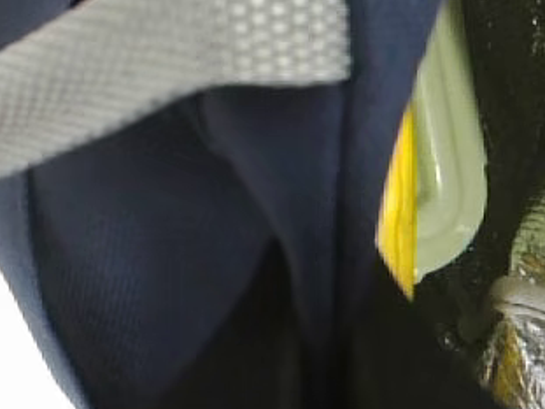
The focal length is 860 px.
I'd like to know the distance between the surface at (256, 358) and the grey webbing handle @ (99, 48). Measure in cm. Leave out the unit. 3.7
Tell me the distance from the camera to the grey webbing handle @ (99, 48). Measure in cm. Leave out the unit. 9.3
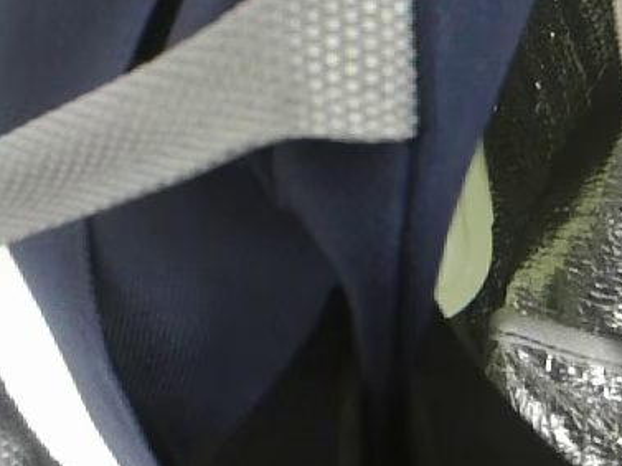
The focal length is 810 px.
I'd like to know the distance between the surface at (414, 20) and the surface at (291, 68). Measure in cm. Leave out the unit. 1.5
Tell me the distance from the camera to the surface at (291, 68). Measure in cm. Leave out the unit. 9.0
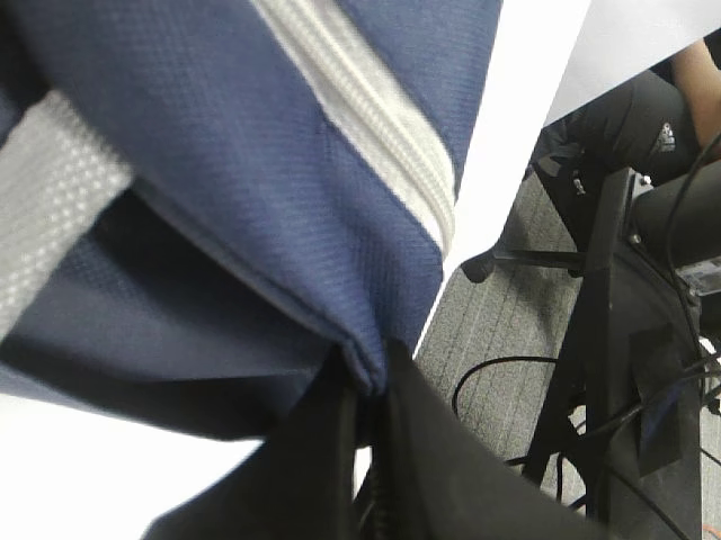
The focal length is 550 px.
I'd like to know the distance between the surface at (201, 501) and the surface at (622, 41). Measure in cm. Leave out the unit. 66.9
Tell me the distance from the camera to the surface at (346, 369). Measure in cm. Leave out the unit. 10.2
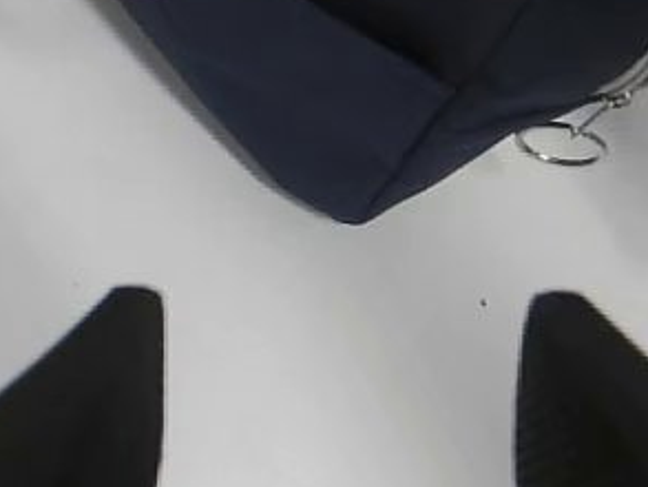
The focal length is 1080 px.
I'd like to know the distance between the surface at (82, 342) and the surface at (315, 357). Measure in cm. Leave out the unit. 23.5
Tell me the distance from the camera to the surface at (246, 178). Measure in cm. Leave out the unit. 33.5
